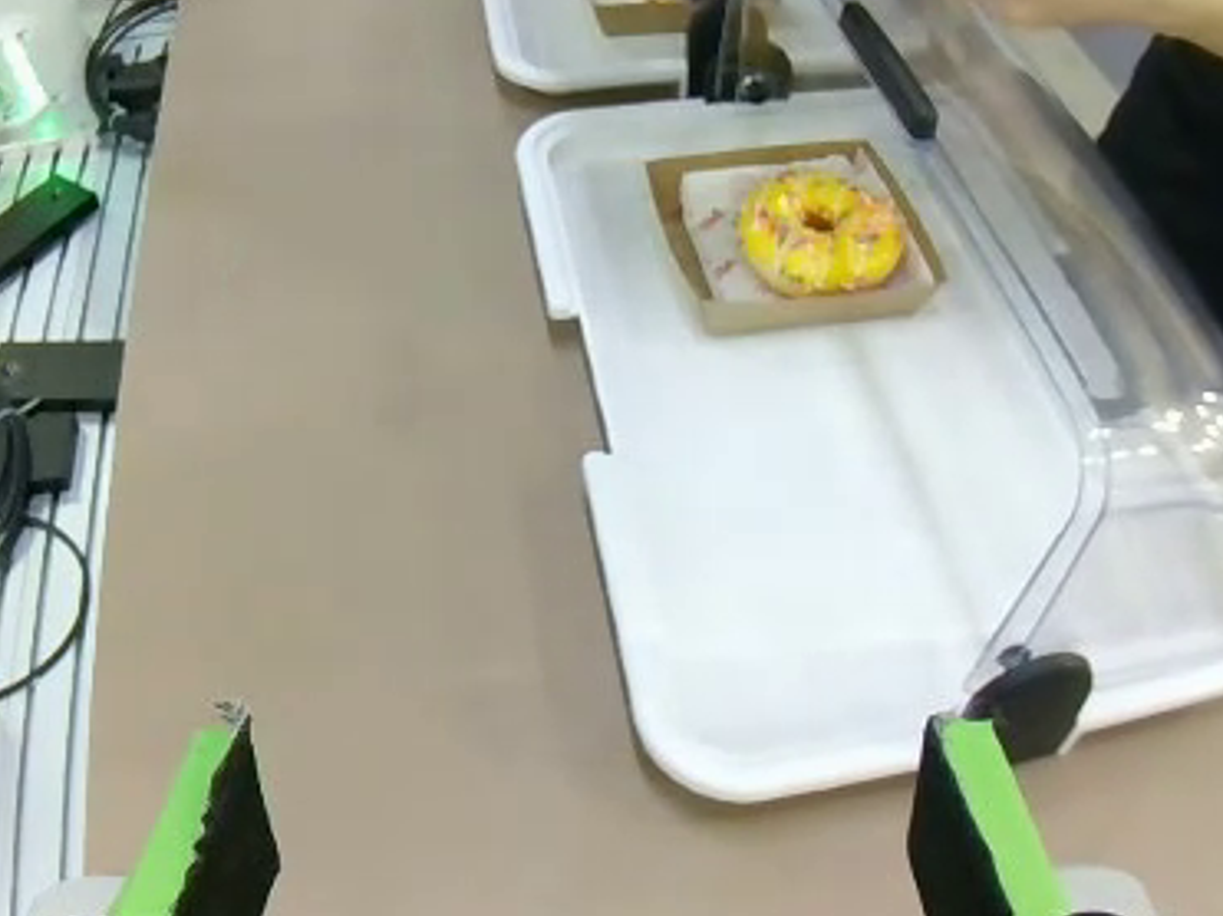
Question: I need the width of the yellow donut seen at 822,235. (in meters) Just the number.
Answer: 0.093

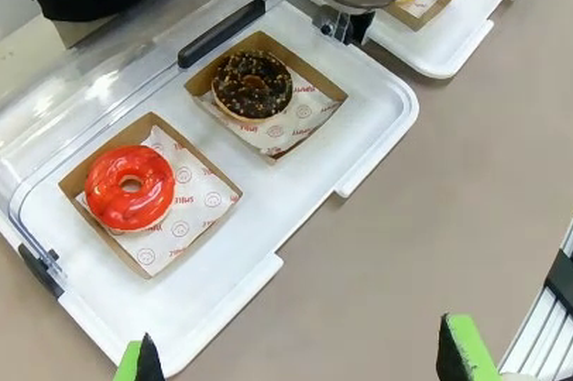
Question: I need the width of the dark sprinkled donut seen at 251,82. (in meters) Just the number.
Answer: 0.092

